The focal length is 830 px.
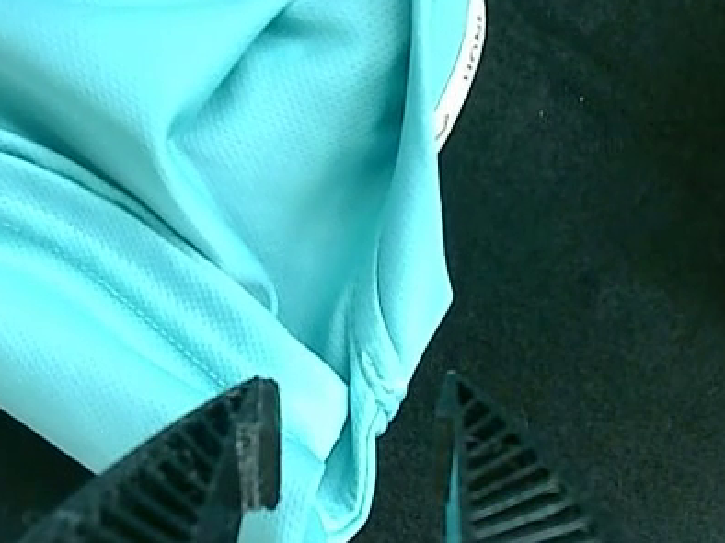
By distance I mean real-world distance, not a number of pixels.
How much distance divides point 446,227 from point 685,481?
0.096 m

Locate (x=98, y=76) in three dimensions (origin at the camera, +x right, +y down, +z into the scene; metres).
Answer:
(-0.054, -0.040, 0.167)

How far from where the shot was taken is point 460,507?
10.1cm

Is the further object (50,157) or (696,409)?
(696,409)

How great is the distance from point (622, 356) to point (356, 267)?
0.081 meters

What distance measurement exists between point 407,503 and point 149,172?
4.34 inches

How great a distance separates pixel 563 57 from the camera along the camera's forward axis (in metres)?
0.210

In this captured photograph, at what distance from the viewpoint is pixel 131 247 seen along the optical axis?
17.7cm

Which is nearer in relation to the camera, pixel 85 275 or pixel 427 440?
pixel 85 275

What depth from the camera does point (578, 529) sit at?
0.098 m

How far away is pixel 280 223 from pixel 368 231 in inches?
0.79

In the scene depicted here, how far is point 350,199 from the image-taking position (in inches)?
7.46

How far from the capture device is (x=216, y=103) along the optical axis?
182 millimetres

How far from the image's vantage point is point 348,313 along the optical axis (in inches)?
7.34

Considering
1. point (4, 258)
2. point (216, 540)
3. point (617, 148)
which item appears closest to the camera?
point (216, 540)

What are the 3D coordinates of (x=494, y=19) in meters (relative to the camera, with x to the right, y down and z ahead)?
(0.032, -0.061, 0.205)

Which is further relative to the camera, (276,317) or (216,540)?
(276,317)

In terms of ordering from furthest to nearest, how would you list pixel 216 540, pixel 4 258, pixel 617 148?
pixel 617 148 → pixel 4 258 → pixel 216 540

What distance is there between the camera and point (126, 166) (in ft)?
0.574

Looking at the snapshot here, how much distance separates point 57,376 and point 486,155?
11.4 centimetres

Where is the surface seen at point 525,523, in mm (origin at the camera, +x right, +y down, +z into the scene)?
(19, 29, 99)

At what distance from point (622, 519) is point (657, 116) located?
0.350ft

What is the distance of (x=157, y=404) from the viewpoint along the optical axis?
0.557ft
